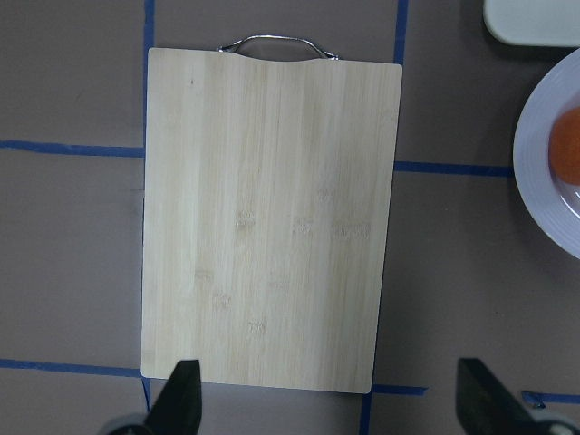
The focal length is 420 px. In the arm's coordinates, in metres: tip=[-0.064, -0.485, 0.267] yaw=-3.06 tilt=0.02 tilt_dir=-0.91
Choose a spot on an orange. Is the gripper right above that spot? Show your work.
Orange: pixel (565, 136)
Spot straight below the gripper: (309, 251)
Offset right in the picture ≈ 0.230 m
Offset up in the picture ≈ 0.107 m
Picture right, in the arm's axes = (cos(yaw), sin(yaw)) = (cos(-3.06), sin(-3.06)) = (-0.997, -0.082)
Picture up, in the arm's axes = (-sin(yaw), cos(yaw)) = (0.082, -0.997)
Move = offset right × picture right + offset up × picture up = 0.230 × (-0.997, -0.082) + 0.107 × (0.082, -0.997) = (-0.221, -0.126) m
Target = tip + move = (-0.064, -0.485) + (-0.221, -0.126) = (-0.285, -0.611) m
Length of the move = √((-0.221)² + (-0.126)²) = 0.254 m
Lined up (within 0.02 m)? 0.254 ≥ 0.02, so no
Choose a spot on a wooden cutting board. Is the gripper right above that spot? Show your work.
Wooden cutting board: pixel (270, 154)
Spot straight below the gripper: (309, 251)
Offset right in the picture ≈ -0.037 m
Offset up in the picture ≈ 0.096 m
Picture right, in the arm's axes = (cos(yaw), sin(yaw)) = (cos(-3.06), sin(-3.06)) = (-0.997, -0.082)
Picture up, in the arm's axes = (-sin(yaw), cos(yaw)) = (0.082, -0.997)
Move = offset right × picture right + offset up × picture up = -0.037 × (-0.997, -0.082) + 0.096 × (0.082, -0.997) = (0.045, -0.093) m
Target = tip + move = (-0.064, -0.485) + (0.045, -0.093) = (-0.019, -0.578) m
Length of the move = √(0.045² + (-0.093)²) = 0.103 m
Lined up (within 0.02 m)? 0.103 ≥ 0.02, so no
